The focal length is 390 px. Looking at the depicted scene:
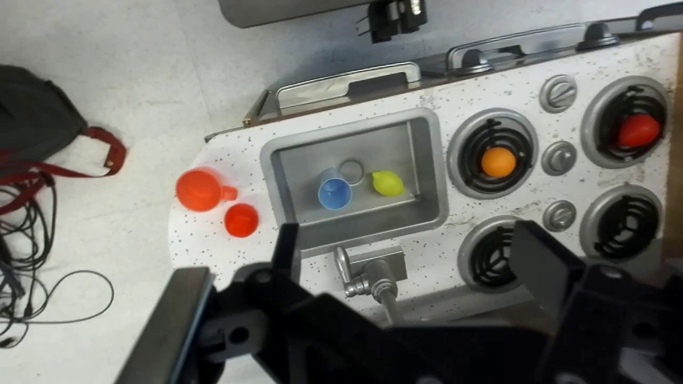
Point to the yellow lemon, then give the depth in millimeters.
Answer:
(387,183), 593 millimeters

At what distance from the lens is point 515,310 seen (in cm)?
63.7

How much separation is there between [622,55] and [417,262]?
397mm

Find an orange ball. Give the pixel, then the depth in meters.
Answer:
(499,162), 0.515 meters

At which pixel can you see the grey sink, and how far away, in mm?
(439,160), 551 mm

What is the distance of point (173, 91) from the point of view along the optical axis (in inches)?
39.20

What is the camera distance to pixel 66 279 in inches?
44.99

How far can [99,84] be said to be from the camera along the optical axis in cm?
97.2

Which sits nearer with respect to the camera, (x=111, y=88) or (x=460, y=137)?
(x=460, y=137)

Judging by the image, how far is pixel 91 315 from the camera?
3.906 feet

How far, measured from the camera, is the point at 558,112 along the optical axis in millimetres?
539

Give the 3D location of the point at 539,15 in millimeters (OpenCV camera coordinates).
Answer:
(522, -464, 1029)

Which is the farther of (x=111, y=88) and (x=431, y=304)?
(x=111, y=88)

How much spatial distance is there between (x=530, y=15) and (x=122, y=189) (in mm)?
1182

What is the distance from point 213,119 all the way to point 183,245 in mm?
547

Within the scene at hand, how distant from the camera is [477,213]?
58.3cm

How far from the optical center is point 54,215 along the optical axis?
1.074 m

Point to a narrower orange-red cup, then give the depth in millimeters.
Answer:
[241,220], 527 millimeters

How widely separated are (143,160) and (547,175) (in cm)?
95.7

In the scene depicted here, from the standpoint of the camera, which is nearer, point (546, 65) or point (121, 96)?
point (546, 65)

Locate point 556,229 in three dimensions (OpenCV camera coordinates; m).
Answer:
(0.332, 0.057, 0.602)
